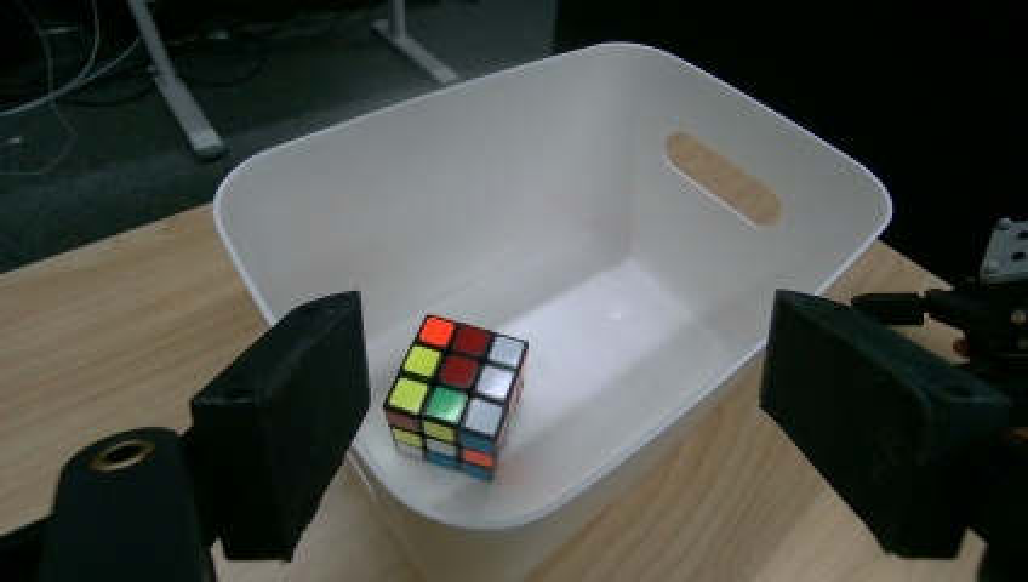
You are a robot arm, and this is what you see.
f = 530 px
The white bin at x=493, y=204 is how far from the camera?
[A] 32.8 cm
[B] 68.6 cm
A
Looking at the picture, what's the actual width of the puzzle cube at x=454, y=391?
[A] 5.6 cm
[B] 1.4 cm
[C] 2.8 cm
A
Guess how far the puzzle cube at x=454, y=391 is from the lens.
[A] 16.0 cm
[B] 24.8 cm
B
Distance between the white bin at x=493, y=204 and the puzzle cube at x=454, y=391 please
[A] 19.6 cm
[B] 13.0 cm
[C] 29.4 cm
B
